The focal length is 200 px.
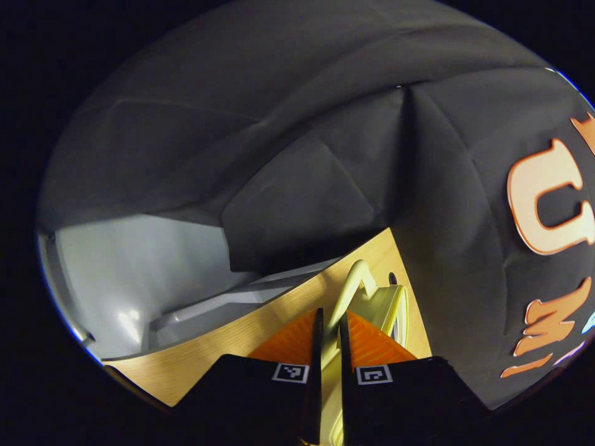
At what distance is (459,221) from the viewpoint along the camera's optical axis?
17.49 inches

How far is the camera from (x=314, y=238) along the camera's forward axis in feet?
2.679

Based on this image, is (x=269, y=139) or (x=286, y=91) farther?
(x=269, y=139)

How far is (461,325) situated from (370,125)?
0.893 meters

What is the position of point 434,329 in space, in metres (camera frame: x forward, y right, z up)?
(0.563, 0.544, -0.511)

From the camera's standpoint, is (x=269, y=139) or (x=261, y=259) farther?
(x=261, y=259)

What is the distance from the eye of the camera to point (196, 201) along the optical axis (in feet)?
2.639

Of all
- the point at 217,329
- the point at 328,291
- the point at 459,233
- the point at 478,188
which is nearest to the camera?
the point at 217,329

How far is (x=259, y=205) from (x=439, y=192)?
67.1cm

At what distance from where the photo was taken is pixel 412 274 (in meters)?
0.622

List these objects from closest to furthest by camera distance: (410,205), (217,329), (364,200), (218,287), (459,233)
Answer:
(217,329) < (459,233) < (410,205) < (364,200) < (218,287)

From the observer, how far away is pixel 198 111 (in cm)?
35.3

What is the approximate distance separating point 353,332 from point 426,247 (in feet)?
1.965

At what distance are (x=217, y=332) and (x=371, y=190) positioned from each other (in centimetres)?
64.5

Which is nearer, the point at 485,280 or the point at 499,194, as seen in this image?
the point at 499,194

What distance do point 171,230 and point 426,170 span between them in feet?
3.756

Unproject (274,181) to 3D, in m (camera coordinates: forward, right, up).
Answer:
(0.728, -0.088, 0.177)

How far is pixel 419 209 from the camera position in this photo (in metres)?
0.544

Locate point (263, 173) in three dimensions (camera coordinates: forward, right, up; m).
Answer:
(0.726, -0.135, 0.210)

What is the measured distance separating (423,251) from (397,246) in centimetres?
10.2

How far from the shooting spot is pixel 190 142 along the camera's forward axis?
0.454m

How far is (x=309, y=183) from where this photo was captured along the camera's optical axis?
0.702m

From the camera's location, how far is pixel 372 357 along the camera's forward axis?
73 millimetres
